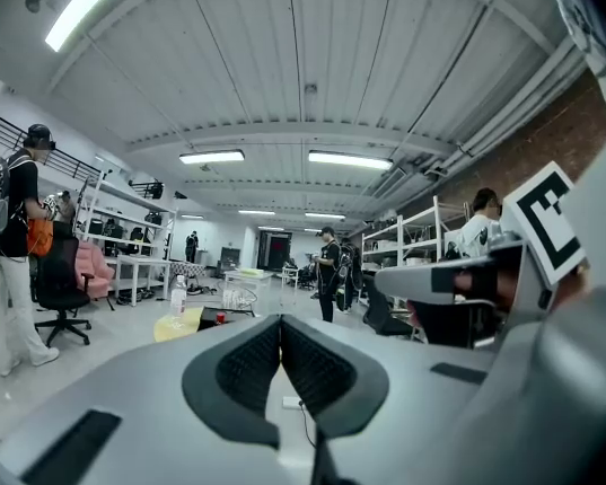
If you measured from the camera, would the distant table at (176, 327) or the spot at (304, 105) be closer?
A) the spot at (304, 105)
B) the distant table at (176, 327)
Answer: B)
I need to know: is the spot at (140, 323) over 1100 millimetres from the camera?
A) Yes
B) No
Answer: A)
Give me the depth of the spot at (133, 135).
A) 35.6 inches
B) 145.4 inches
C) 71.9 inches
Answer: C)
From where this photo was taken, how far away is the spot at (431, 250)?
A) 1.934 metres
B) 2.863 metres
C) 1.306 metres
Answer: B)
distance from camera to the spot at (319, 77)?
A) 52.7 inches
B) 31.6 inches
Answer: A)
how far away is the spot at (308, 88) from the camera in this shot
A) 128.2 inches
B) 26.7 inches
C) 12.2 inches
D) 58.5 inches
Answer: D)
